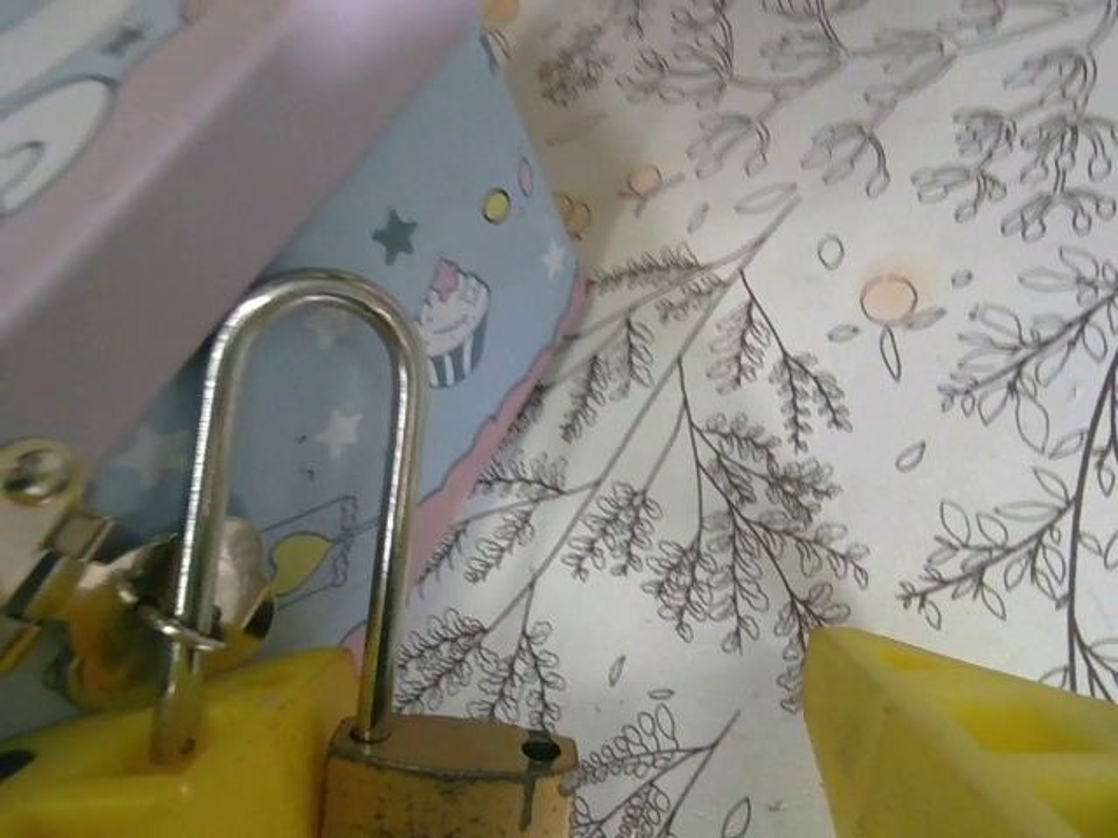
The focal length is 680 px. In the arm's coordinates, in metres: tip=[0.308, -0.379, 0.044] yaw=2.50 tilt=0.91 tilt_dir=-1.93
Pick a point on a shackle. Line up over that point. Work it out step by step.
Shackle: at (187, 620)
Going straight down, the gripper lands at: (619, 675)
Offset right in the picture ≈ -0.026 m
Offset up in the picture ≈ 0.003 m
Picture right, in the arm's axes = (cos(yaw), sin(yaw)) = (cos(2.50), sin(2.50)) = (-0.801, 0.598)
Picture up, in the arm's axes = (-sin(yaw), cos(yaw)) = (-0.598, -0.801)
Move = offset right * picture right + offset up * picture up = -0.026 * (-0.801, 0.598) + 0.003 * (-0.598, -0.801) = (0.019, -0.018) m
Goal = tip + move = (0.308, -0.379) + (0.019, -0.018) = (0.327, -0.397) m
Length of the move = sqrt(0.019^2 + (-0.018)^2) = 0.026 m
Already lined up (within 0.02 m)? 0.026 >= 0.02, so no
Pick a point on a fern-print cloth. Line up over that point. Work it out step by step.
Fern-print cloth: at (828, 402)
Going straight down, the gripper lands at: (619, 675)
Offset right in the picture ≈ 0.039 m
Offset up in the picture ≈ 0.043 m
Picture right, in the arm's axes = (cos(yaw), sin(yaw)) = (cos(2.50), sin(2.50)) = (-0.801, 0.598)
Picture up, in the arm's axes = (-sin(yaw), cos(yaw)) = (-0.598, -0.801)
Move = offset right * picture right + offset up * picture up = 0.039 * (-0.801, 0.598) + 0.043 * (-0.598, -0.801) = (-0.057, -0.011) m
Goal = tip + move = (0.308, -0.379) + (-0.057, -0.011) = (0.251, -0.390) m
Length of the move = sqrt((-0.057)^2 + (-0.011)^2) = 0.058 m
Already lined up (within 0.02 m)? 0.058 >= 0.02, so no
